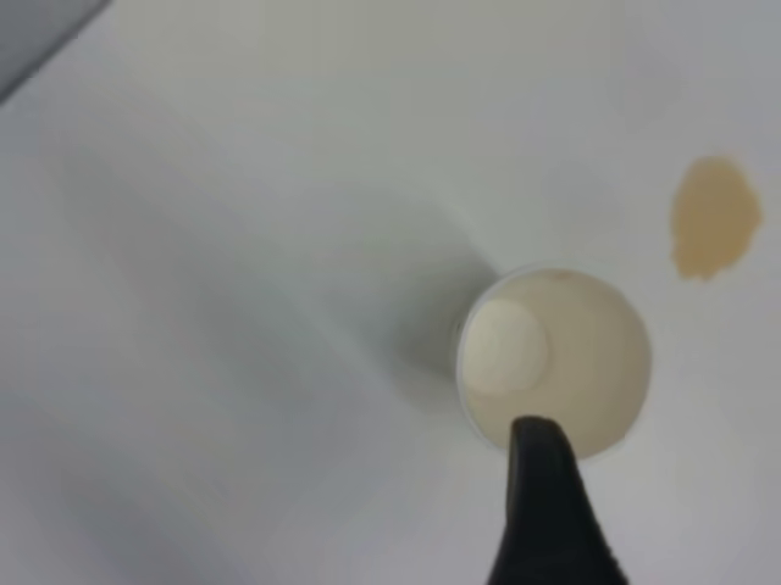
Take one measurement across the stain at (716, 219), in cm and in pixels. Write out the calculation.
Real size ~ 7.3 cm
Edges: (716, 156), (716, 273)
Size in pixels = 273 - 156 = 117 px
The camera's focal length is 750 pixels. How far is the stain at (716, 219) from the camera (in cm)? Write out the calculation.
Depth = focal length * real size / size in pixels = 750 * 7.3 / 117 = 46.8 cm
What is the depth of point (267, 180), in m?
0.45
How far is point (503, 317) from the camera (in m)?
0.46
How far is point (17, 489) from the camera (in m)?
0.44
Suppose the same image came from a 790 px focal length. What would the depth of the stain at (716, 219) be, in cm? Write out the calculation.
Depth = focal length * real size / size in pixels = 790 * 7.3 / 117 = 49.3 cm
